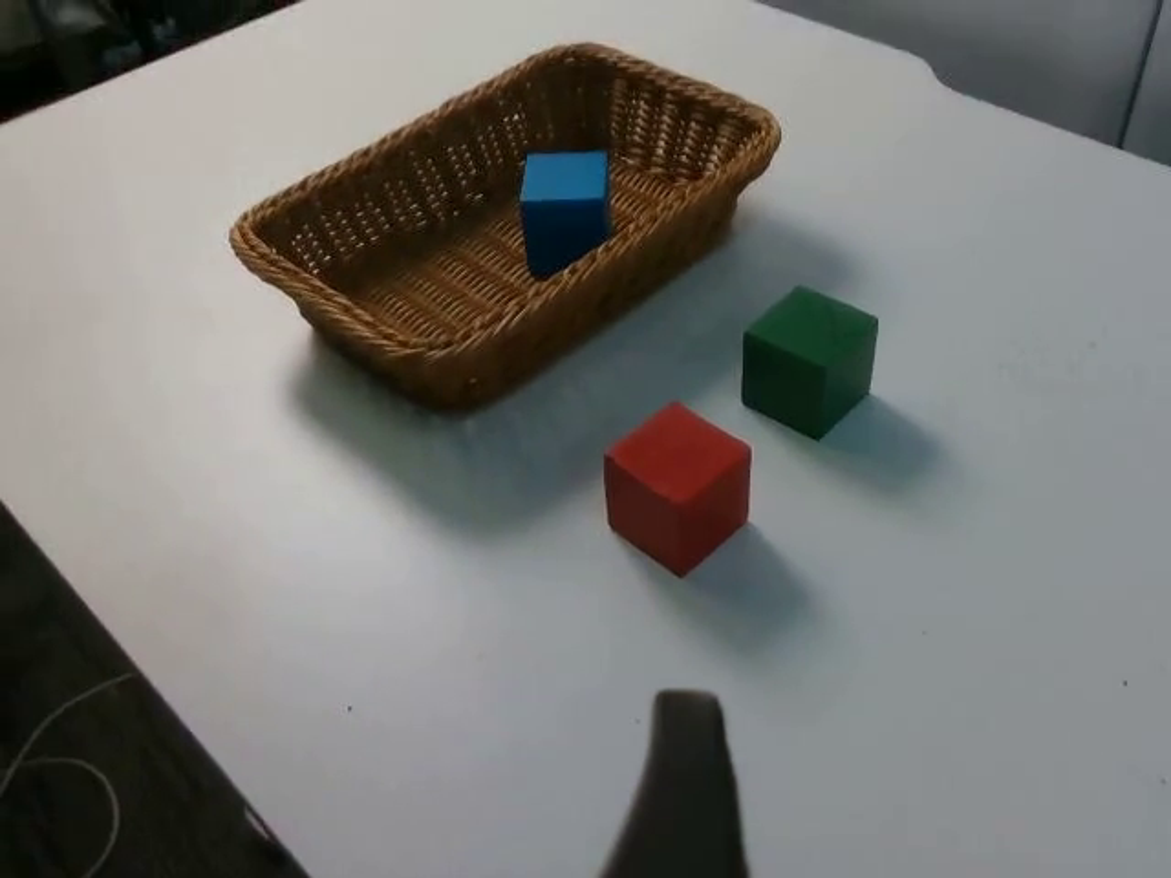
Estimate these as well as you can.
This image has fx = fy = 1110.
(1) If the photo were rotated a quarter turn clockwise, would the basket at (396, 247) end up nearer the top or bottom?
(1) bottom
(2) top
Solution: (2)
(2) In image coordinates where x increases rightward, what sign, positive or negative, does the horizontal displacement from the blue cube at (568, 183) to the green cube at (811, 346) have?
(1) positive
(2) negative
Solution: (1)
(3) A person faces the camera. To push the green cube at (811, 346) toward the blue cube at (568, 183), which way should they slide it, their left or right?
(1) right
(2) left
Solution: (1)
